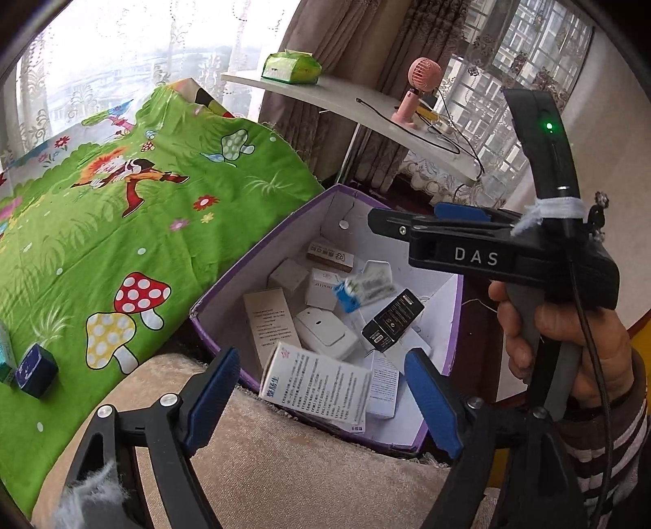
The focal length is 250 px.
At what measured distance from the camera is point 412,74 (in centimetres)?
38.6

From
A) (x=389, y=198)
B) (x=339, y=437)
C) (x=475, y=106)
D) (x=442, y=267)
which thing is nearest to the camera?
(x=442, y=267)

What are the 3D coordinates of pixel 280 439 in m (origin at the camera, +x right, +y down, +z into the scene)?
(-0.024, 0.092, 0.125)

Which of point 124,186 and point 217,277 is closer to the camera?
point 217,277

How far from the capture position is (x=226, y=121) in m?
0.329

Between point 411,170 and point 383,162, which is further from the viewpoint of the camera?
point 411,170

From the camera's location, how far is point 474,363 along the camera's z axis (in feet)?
3.124

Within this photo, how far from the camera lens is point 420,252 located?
10.7 centimetres

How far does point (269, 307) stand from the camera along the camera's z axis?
0.289 meters

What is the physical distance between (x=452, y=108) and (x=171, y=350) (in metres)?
1.855

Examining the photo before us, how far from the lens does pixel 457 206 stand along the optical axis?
201mm

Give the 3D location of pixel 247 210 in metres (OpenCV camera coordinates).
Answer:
(-0.091, -0.088, 0.295)

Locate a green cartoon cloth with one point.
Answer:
(102, 212)

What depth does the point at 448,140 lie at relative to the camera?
21.41 inches

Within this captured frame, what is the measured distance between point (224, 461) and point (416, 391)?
0.339 ft

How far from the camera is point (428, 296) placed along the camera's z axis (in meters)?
0.420

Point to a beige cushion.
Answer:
(285, 468)

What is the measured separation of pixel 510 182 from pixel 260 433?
182.4 centimetres

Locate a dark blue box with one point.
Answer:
(37,368)

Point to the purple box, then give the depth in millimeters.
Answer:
[220, 293], 232 millimeters

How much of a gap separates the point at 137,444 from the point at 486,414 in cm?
12.1
